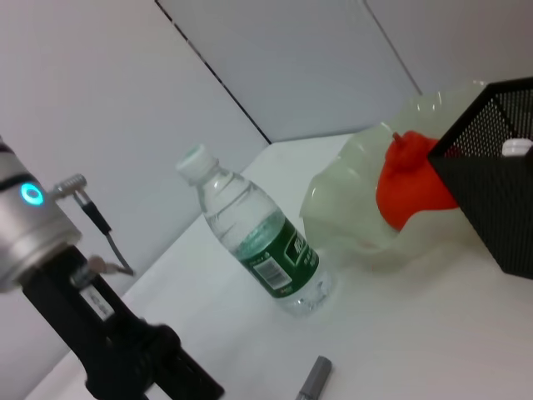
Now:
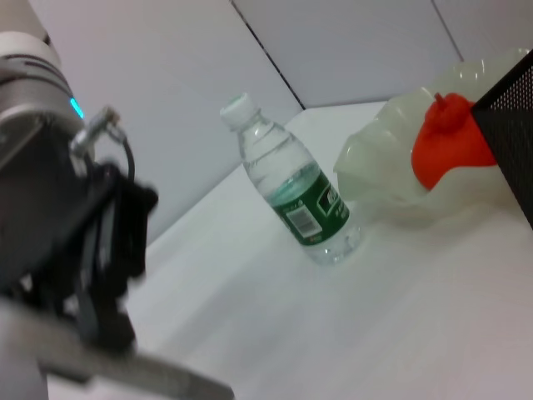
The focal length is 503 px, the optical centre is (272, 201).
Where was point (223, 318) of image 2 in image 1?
hidden
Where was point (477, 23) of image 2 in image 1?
[430, 57]
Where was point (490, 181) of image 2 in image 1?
[455, 222]
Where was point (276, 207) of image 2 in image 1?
[242, 260]
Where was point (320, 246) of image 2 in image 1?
[291, 297]
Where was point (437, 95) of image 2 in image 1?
[395, 134]
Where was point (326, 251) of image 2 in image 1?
[299, 301]
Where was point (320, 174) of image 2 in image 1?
[285, 223]
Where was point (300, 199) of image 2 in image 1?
[266, 251]
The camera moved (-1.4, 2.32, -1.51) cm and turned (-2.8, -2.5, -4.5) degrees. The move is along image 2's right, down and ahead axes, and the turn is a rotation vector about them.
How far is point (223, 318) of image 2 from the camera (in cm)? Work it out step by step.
In image 1: hidden, so can't triangulate
Depth ~ 52.6 cm
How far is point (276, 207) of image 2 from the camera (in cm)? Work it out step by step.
In image 1: (242, 260)
Lens distortion: small
With the camera's turn undone = (242, 260) rotated by (2.8, 2.5, 4.5) degrees = (261, 233)
Parallax in y = 233 - 207 = 26 px
Pixels from centre = 233 - 201 = 32 px
Depth = (focal length * move down - pixels from centre * move ahead) / parallax = (503 * 2.32 - 32 * (-1.51)) / 26 = (1166.96 - (-48.32)) / 26 = 1215.28 / 26 = 46.7 cm
